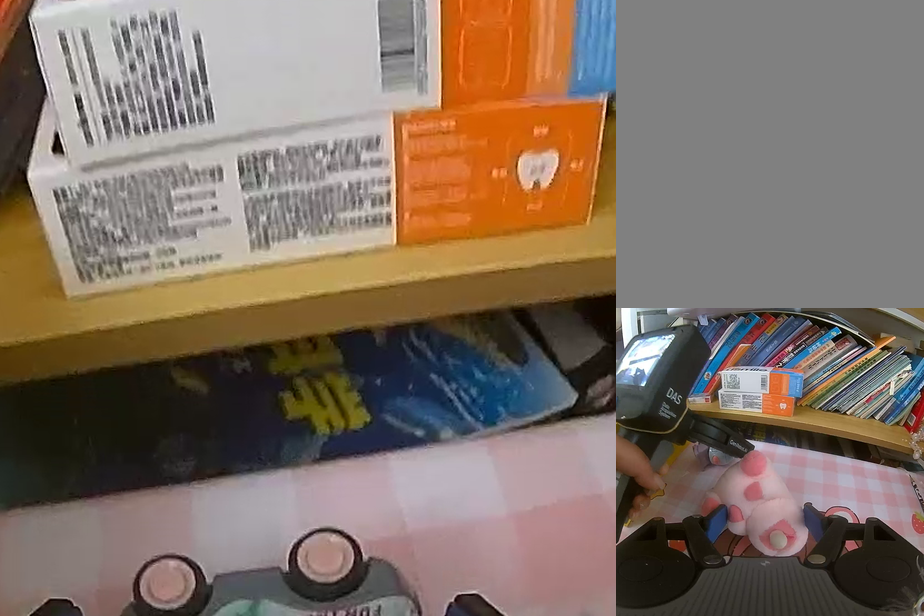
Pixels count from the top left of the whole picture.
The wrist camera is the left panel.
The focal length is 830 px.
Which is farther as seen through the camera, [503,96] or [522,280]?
[522,280]

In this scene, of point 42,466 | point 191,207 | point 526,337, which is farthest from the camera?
point 526,337

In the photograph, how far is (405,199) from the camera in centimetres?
20.8

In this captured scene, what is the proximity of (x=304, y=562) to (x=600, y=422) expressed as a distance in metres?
0.111

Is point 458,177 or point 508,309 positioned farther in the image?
point 508,309

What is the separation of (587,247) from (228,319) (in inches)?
3.86

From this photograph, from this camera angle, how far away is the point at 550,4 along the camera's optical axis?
0.180m

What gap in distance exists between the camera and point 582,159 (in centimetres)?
20.9

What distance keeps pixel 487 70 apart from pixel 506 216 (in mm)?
43

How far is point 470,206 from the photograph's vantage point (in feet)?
0.697

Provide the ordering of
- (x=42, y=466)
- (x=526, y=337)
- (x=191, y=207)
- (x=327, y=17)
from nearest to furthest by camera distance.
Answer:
(x=327, y=17), (x=191, y=207), (x=42, y=466), (x=526, y=337)

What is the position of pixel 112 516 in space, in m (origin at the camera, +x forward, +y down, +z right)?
(0.209, 0.054, -0.051)

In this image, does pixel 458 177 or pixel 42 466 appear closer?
pixel 458 177

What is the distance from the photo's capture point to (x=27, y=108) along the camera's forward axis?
23.1cm

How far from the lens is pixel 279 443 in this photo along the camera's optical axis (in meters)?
0.298

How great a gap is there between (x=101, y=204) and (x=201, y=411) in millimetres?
125

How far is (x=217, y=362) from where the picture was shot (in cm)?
32.0

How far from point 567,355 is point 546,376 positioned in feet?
0.080

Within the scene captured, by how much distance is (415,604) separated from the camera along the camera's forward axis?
147 mm

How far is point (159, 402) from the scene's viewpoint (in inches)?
11.67

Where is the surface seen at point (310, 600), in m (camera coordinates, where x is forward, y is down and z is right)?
(0.142, 0.052, 0.001)

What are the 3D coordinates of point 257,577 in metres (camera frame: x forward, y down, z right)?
(0.147, 0.049, -0.009)

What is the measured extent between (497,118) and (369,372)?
148mm
